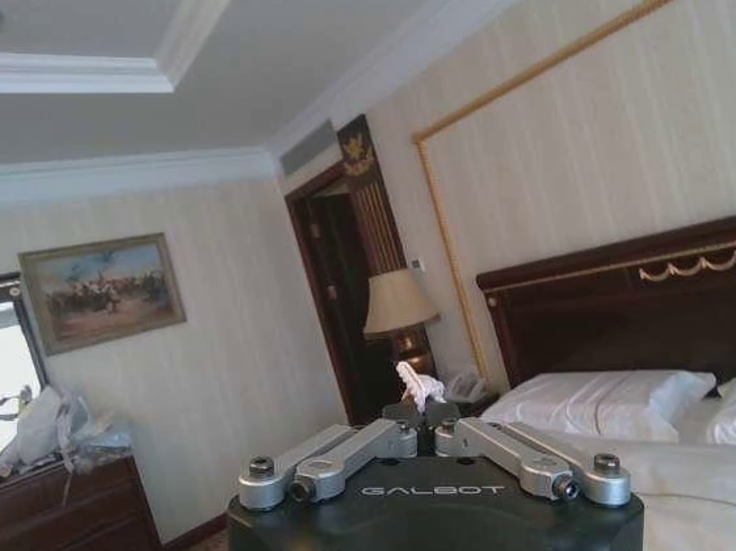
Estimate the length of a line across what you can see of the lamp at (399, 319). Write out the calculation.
Real span ≈ 31.7 cm
Edges: (368, 318), (426, 321)
Span in the image = √((426 − 368)² + (321 − 318)²) = 58 px
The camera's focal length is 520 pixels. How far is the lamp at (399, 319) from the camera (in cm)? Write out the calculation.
Depth = focal length × real span / span in the image = 520 × 31.7 / 58 = 284.2 cm
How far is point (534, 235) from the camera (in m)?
2.35
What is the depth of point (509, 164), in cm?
236.9
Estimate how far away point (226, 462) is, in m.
3.43
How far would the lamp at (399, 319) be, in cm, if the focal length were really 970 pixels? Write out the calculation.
Depth = focal length × real span / span in the image = 970 × 31.7 / 58 = 530.2 cm
